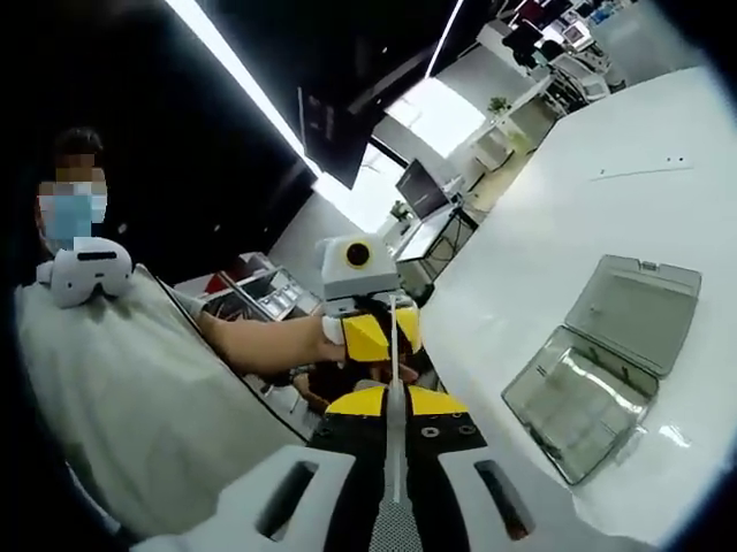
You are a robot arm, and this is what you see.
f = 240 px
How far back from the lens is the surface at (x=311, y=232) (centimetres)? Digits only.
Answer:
449.0
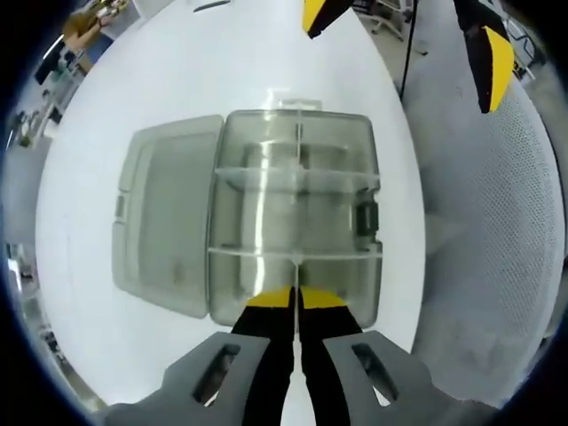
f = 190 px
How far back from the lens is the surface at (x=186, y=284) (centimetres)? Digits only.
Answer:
12.5
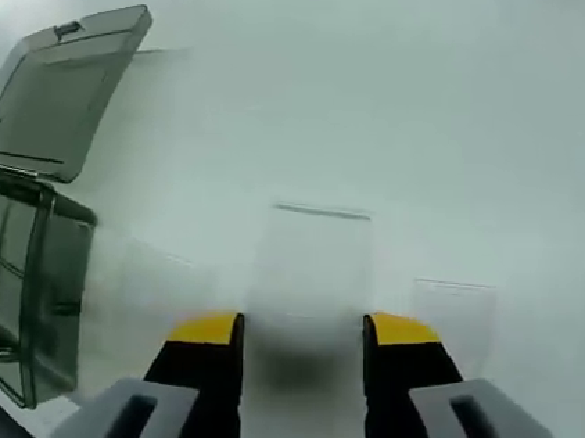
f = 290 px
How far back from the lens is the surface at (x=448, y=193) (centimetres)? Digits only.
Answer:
13.9
